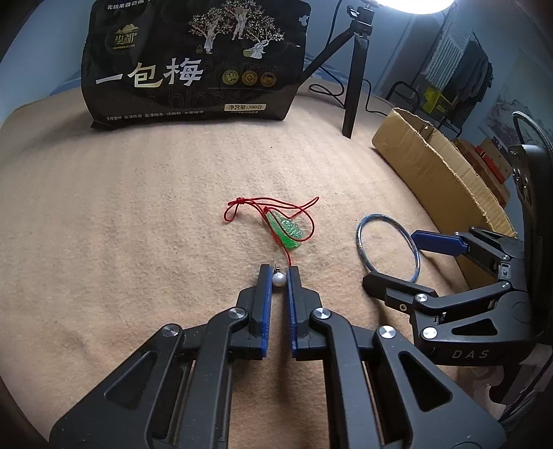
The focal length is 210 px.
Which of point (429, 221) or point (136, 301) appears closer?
point (136, 301)

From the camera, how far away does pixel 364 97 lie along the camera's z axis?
1.530ft

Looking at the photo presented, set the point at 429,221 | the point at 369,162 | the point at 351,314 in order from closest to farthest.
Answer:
the point at 351,314
the point at 429,221
the point at 369,162

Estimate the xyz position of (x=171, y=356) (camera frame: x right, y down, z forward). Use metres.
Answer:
(-0.035, 0.046, 0.053)

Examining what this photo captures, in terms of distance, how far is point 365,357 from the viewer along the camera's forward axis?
6.3 centimetres

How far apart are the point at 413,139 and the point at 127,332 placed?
0.300m

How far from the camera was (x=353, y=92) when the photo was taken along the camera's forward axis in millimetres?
246

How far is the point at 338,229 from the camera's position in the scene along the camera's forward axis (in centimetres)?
15.5

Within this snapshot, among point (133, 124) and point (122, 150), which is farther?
point (133, 124)

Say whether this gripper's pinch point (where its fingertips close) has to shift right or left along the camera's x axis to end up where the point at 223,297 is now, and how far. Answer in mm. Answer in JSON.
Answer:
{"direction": "left", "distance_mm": 28}

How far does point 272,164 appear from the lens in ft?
0.591

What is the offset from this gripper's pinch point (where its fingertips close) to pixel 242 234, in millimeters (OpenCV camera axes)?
(-21, -25, 1)

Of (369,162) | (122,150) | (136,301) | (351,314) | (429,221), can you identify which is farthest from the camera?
(369,162)

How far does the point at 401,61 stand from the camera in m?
1.431

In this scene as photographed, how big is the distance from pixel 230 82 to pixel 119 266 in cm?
19.1

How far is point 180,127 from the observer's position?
7.14 inches

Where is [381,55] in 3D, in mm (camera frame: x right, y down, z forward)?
(966, -1513, 1369)

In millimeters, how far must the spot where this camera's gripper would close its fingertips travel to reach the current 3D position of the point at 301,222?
41

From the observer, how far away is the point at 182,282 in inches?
4.06

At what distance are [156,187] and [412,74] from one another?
2636mm

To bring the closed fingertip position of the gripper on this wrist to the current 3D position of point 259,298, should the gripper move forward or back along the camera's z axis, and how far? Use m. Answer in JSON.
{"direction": "back", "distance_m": 0.040}

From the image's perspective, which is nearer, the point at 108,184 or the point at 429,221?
the point at 108,184

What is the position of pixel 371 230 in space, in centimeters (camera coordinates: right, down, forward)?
(7.8, 1.0, 16.5)

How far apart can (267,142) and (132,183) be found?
0.424 feet

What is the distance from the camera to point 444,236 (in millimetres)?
146

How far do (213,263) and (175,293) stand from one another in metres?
0.028

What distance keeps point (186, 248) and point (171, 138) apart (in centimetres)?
11.5
